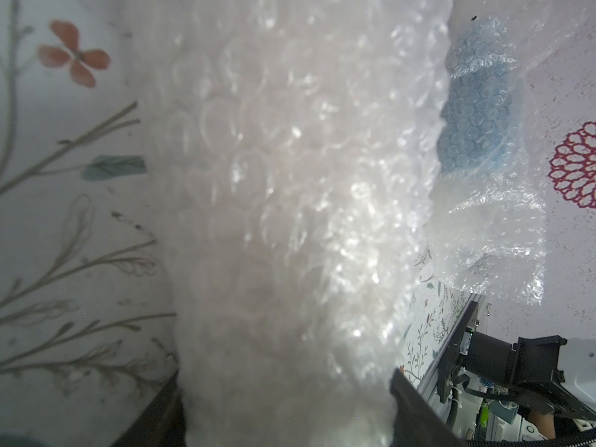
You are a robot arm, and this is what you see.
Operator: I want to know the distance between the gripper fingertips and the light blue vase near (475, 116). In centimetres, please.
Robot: about 23.5 cm
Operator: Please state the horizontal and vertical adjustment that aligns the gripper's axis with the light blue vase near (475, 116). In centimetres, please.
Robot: 15.4 cm to the right; 6.7 cm up
